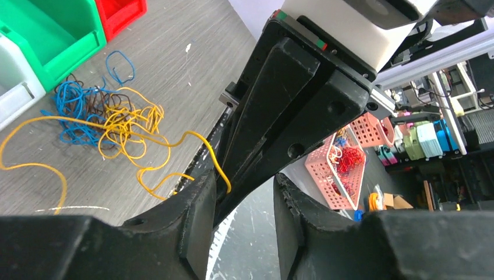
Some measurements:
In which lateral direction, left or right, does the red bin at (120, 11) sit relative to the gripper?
left
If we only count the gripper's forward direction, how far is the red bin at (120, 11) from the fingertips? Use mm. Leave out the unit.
325
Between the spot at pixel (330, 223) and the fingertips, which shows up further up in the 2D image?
The fingertips
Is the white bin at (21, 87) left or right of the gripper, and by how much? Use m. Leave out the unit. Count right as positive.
-0.242
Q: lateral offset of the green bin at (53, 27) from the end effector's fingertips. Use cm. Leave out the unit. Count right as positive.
-27.0
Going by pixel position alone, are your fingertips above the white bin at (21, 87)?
No
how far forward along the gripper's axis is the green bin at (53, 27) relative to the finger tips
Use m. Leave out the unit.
0.266
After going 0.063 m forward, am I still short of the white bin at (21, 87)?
Yes
